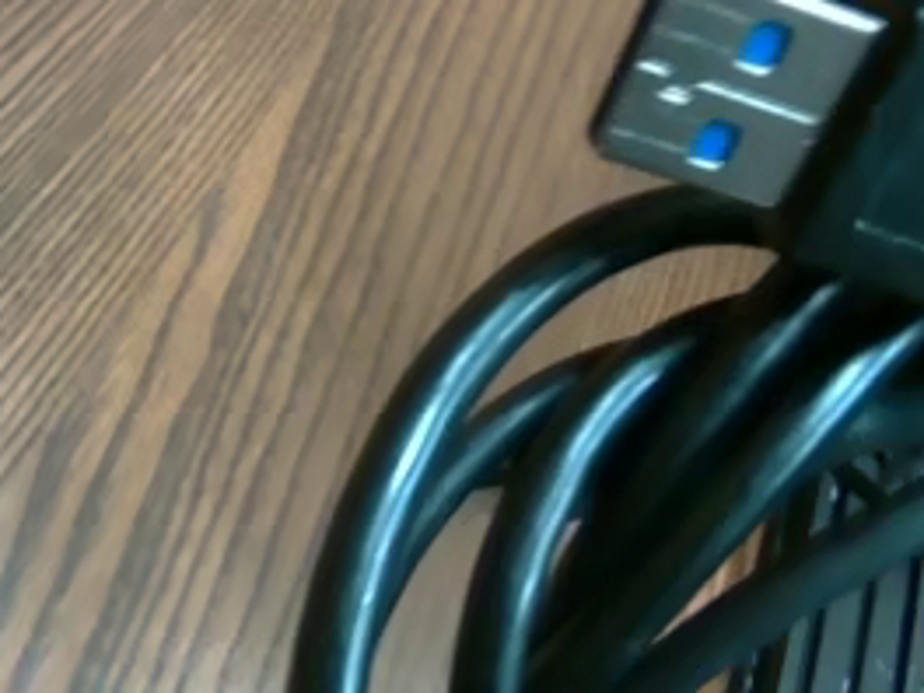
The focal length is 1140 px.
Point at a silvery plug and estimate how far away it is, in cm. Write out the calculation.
Location: (740, 75)
Edge pixels: (632, 41), (825, 123)
Apparent span = sqrt((825 - 632)^2 + (123 - 41)^2) = 210 px
Actual span: about 1.7 cm
Depth = focal length * actual span / apparent span = 1140 * 1.7 / 210 = 9.2 cm
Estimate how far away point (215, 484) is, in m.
0.263
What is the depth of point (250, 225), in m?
0.291
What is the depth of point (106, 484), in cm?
24.8
